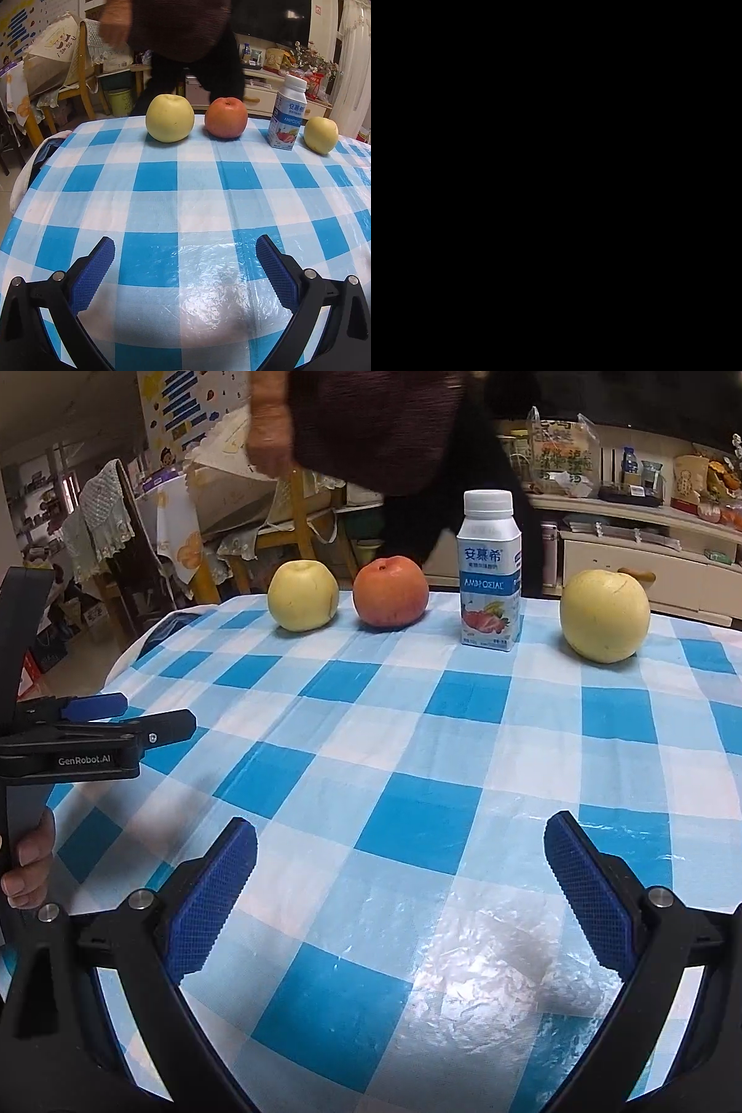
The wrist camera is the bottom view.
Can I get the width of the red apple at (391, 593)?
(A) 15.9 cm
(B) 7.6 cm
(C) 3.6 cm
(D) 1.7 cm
B

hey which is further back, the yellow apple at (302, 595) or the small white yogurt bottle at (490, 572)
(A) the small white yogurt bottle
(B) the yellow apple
B

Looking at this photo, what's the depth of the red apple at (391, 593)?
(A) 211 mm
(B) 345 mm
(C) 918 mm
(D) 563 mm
B

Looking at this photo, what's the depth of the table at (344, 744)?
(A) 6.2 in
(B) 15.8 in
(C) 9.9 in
C

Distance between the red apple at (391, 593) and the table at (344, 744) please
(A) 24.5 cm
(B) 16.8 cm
B

